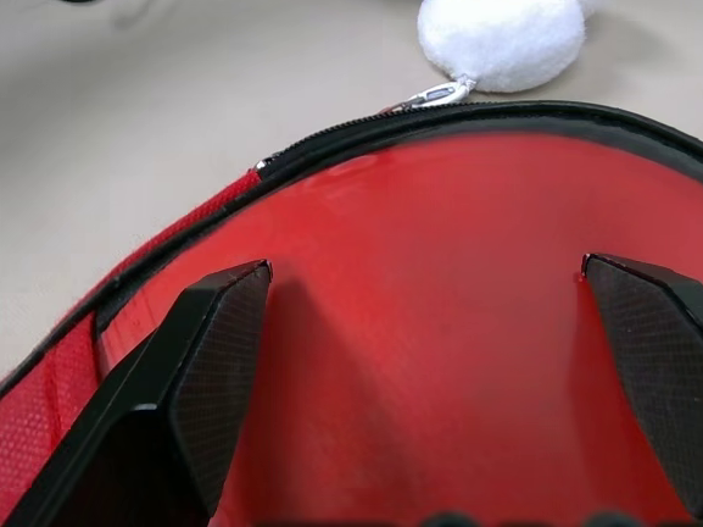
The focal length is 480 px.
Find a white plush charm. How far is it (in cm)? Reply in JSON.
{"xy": [502, 17], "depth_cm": 15.7}
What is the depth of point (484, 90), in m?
0.17
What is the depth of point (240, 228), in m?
0.11
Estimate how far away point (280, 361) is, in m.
0.10
